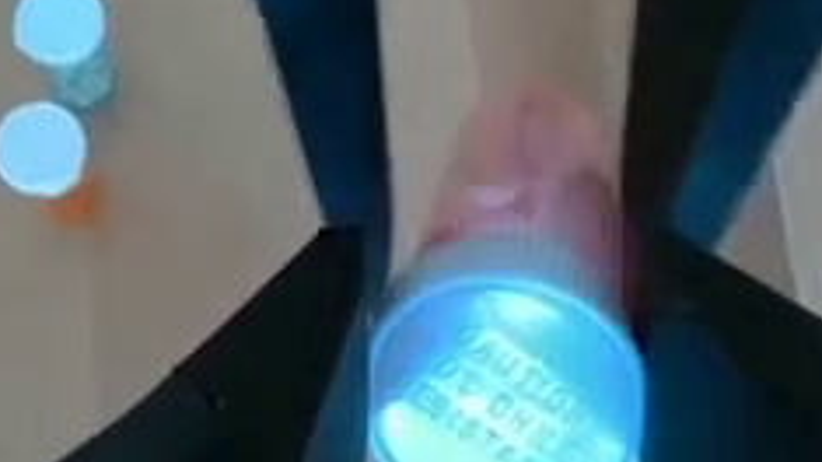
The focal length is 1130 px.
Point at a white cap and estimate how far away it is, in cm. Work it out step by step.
Location: (36, 148)
Opposite edges: (38, 103), (38, 197)
Span in the image = 197 − 103 = 94 px
Physical span ≈ 2.8 cm
Depth = focal length × physical span ÷ span in the image = 1130 × 2.8 ÷ 94 = 33.7 cm
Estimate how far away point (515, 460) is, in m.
0.095
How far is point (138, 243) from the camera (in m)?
0.384
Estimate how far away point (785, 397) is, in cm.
7.2
